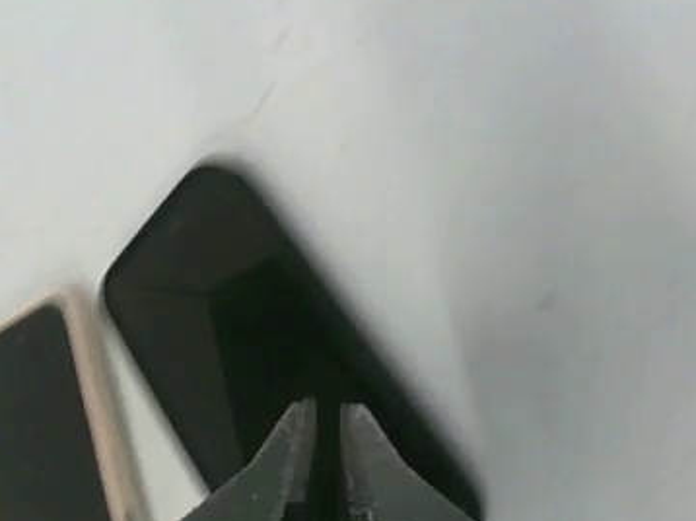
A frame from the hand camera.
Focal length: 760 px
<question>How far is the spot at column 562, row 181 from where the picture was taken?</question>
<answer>8 in.</answer>
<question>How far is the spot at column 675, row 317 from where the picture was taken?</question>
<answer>7 in.</answer>
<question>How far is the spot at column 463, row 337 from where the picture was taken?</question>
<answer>8 in.</answer>
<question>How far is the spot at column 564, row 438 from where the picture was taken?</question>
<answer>8 in.</answer>
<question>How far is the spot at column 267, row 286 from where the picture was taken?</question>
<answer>10 in.</answer>
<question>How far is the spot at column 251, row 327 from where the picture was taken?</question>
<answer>10 in.</answer>
